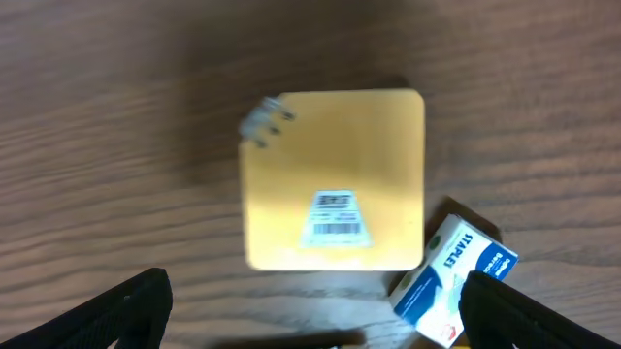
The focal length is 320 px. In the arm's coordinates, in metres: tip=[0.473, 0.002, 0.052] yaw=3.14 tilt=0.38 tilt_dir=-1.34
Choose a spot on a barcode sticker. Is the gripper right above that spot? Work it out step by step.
Barcode sticker: at (335, 228)
Going straight down, the gripper lands at: (320, 240)
Error right in the picture ≈ 0.006 m
Error up in the picture ≈ 0.006 m
Picture right, in the arm's axes = (cos(yaw), sin(yaw)) = (cos(3.14), sin(3.14)) = (-1.000, 0.002)
Picture up, in the arm's axes = (-sin(yaw), cos(yaw)) = (-0.002, -1.000)
Move = error right · picture right + error up · picture up = 0.006 · (-1.000, 0.002) + 0.006 · (-0.002, -1.000) = (-0.006, -0.006) m
New position = tip + move = (0.473, 0.002) + (-0.006, -0.006) = (0.467, -0.004) m
Distance to move = √((-0.006)² + (-0.006)²) = 0.008 m
Lined up (within 0.02 m)? 0.008 < 0.02, so yes
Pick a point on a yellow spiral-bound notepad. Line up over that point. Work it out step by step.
Yellow spiral-bound notepad: at (333, 144)
Going straight down, the gripper lands at: (320, 240)
Error right in the picture ≈ 0.005 m
Error up in the picture ≈ 0.043 m
Picture right, in the arm's axes = (cos(yaw), sin(yaw)) = (cos(3.14), sin(3.14)) = (-1.000, 0.002)
Picture up, in the arm's axes = (-sin(yaw), cos(yaw)) = (-0.002, -1.000)
Move = error right · picture right + error up · picture up = 0.005 · (-1.000, 0.002) + 0.043 · (-0.002, -1.000) = (-0.005, -0.043) m
New position = tip + move = (0.473, 0.002) + (-0.005, -0.043) = (0.468, -0.041) m
Distance to move = √((-0.005)² + (-0.043)²) = 0.043 m
Lined up already (within 0.02 m)? 0.043 ≥ 0.02, so no
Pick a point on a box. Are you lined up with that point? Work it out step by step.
Box: at (462, 251)
Going straight down, the gripper lands at: (320, 240)
Error right in the picture ≈ 0.061 m
Error up in the picture ≈ -0.002 m
Picture right, in the arm's axes = (cos(yaw), sin(yaw)) = (cos(3.14), sin(3.14)) = (-1.000, 0.002)
Picture up, in the arm's axes = (-sin(yaw), cos(yaw)) = (-0.002, -1.000)
Move = error right · picture right + error up · picture up = 0.061 · (-1.000, 0.002) + (-0.002) · (-0.002, -1.000) = (-0.061, 0.002) m
New position = tip + move = (0.473, 0.002) + (-0.061, 0.002) = (0.412, 0.004) m
Distance to move = √((-0.061)² + 0.002²) = 0.061 m
Lined up (within 0.02 m)? 0.061 ≥ 0.02, so no
